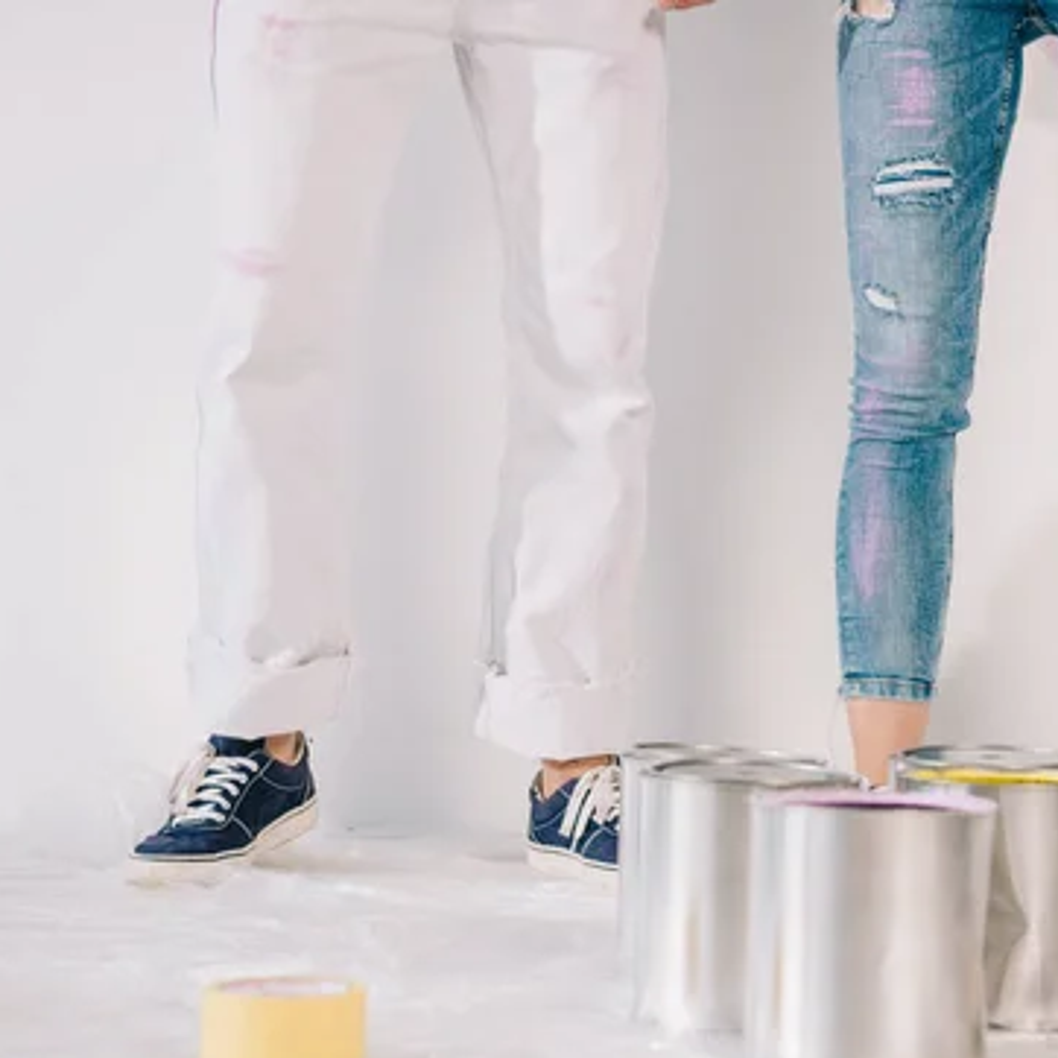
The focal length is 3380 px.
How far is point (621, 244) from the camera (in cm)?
359.4
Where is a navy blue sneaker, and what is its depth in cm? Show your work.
Location: (232, 808)
Edges: (135, 854), (308, 770)
Span in the image = sqrt((308 - 135)**2 + (854 - 770)**2) = 192 px
True span ~ 20.1 cm
Distance = focal length * true span / span in the image = 3380 * 20.1 / 192 = 353.8 cm
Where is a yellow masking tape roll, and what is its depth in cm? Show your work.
Location: (282, 1030)
Edges: (203, 1033), (363, 1027)
Span in the image = sqrt((363 - 203)**2 + (1033 - 1027)**2) = 160 px
True span ~ 11.3 cm
Distance = focal length * true span / span in the image = 3380 * 11.3 / 160 = 238.7 cm
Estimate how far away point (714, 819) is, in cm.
255.7
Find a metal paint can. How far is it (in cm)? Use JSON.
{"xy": [869, 939], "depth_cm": 236.6}
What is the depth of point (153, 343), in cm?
409.2
